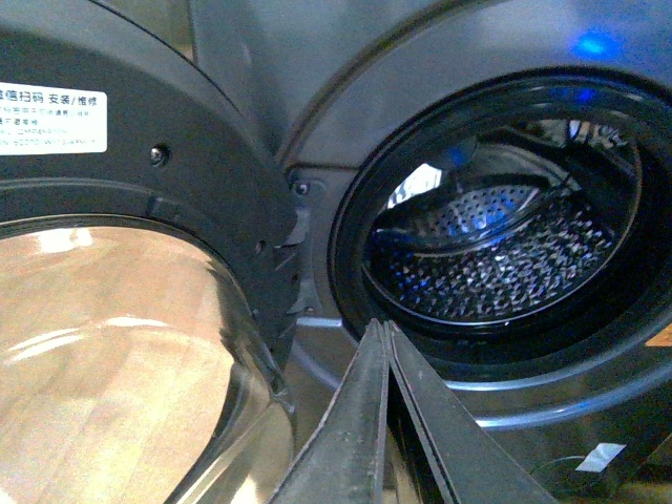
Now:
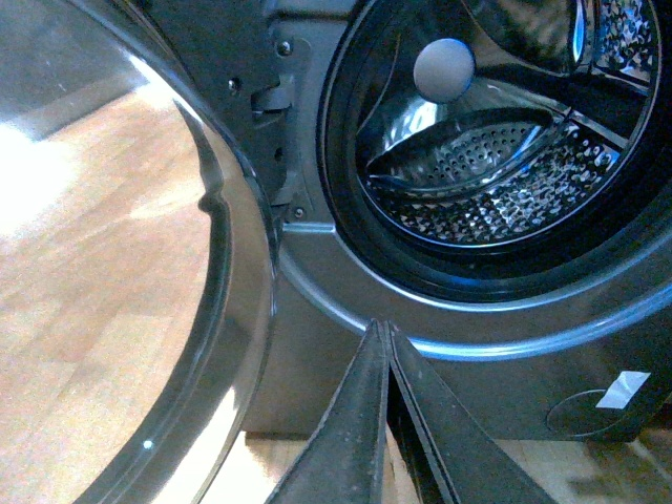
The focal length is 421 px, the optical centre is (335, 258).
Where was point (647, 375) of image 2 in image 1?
[622, 446]
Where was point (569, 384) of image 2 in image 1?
[553, 451]
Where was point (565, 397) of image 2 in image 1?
[549, 460]
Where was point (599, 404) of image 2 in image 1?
[578, 468]
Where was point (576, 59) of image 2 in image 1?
[575, 133]
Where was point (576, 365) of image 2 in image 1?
[560, 436]
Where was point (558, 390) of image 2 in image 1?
[542, 454]
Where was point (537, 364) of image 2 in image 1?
[523, 434]
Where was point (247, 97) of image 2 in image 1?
[269, 250]
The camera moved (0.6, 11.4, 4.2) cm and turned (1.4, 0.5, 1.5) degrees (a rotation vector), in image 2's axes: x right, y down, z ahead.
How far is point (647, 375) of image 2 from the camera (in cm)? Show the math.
Same point in image 1: (622, 446)
Lens distortion: small
Corrected for the turn = (622, 446) rotated by (-1.4, -0.5, -1.5) degrees = (625, 450)
Parallax in y = 450 - 375 = 75 px
Pixels from centre = 450 - 258 = 192 px
Depth = (focal length × move down - pixels from centre × move ahead) / parallax = (421 × 11.4 - 192 × 4.2) / 75 = (4799.4 - 806.4) / 75 = 3993 / 75 = 53.2 cm
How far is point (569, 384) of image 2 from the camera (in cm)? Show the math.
Same point in image 1: (553, 451)
Lens distortion: small
Corrected for the turn = (553, 451) rotated by (-1.4, -0.5, -1.5) degrees = (556, 457)
Parallax in y = 457 - 384 = 73 px
Pixels from centre = 457 - 258 = 199 px
Depth = (focal length × move down - pixels from centre × move ahead) / parallax = (421 × 11.4 - 199 × 4.2) / 73 = (4799.4 - 835.8) / 73 = 3963.6 / 73 = 54.3 cm
